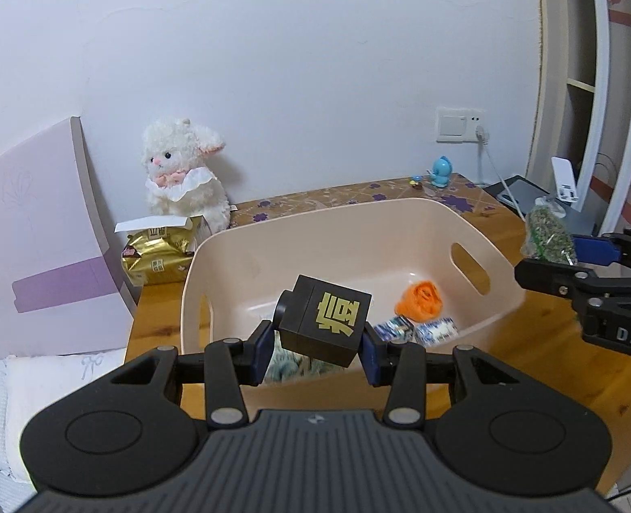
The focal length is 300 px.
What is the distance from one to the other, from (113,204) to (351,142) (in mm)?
549

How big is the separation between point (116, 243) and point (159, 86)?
358 millimetres

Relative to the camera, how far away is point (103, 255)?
0.51m

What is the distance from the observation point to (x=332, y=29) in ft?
1.53

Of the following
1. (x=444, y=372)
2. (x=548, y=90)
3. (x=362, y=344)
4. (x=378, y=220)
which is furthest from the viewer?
(x=548, y=90)

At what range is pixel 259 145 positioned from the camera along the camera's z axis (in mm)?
581

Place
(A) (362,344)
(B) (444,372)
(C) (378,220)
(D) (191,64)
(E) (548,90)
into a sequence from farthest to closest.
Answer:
(E) (548,90) > (D) (191,64) > (C) (378,220) > (A) (362,344) > (B) (444,372)

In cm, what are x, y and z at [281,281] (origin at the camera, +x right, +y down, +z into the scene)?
(-4.4, 3.1, 38.2)

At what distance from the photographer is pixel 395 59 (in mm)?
527

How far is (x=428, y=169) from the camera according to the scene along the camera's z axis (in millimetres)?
703

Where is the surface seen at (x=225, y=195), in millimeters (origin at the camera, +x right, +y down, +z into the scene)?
(-194, -132, 626)

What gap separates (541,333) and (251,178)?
0.60 m

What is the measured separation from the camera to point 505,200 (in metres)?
0.65

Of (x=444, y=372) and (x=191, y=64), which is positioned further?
(x=191, y=64)

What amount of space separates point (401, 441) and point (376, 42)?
662 millimetres

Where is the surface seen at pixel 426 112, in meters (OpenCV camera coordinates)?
(0.258, -0.335, 0.613)

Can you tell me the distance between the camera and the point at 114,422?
49 mm

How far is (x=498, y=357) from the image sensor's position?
0.30 metres

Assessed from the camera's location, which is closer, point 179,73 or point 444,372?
point 444,372

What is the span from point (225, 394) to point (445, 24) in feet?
2.52

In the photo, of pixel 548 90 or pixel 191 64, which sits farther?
pixel 548 90

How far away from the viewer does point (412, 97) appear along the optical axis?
0.59 meters

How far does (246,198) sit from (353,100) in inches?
12.34
